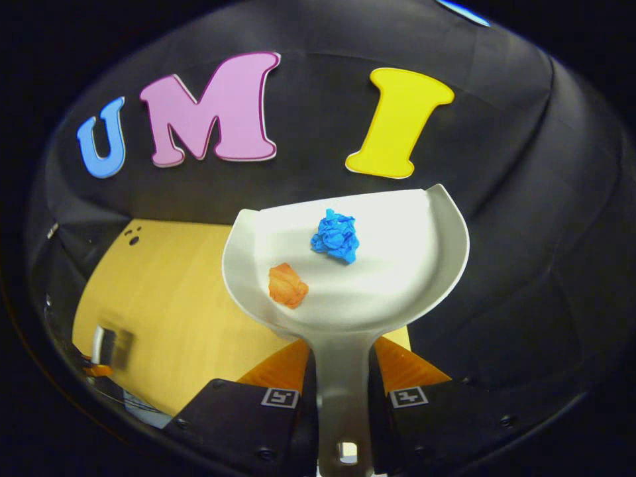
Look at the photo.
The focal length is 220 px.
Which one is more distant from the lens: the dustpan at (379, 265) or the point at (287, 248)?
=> point at (287, 248)
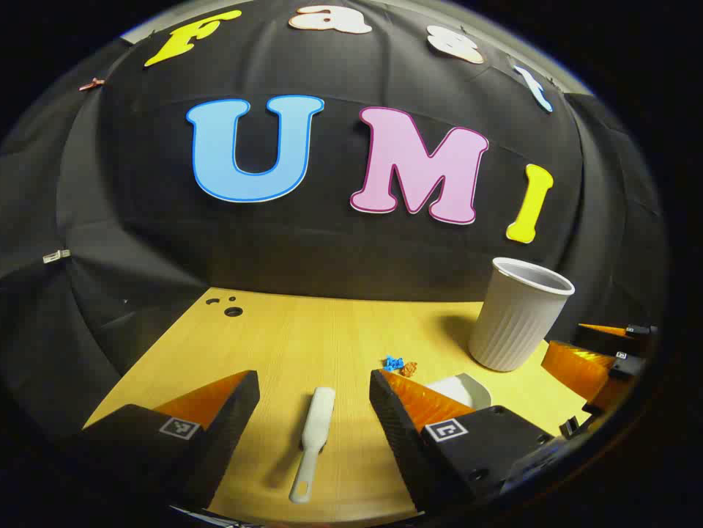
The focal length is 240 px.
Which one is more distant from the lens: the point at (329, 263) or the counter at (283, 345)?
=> point at (329, 263)
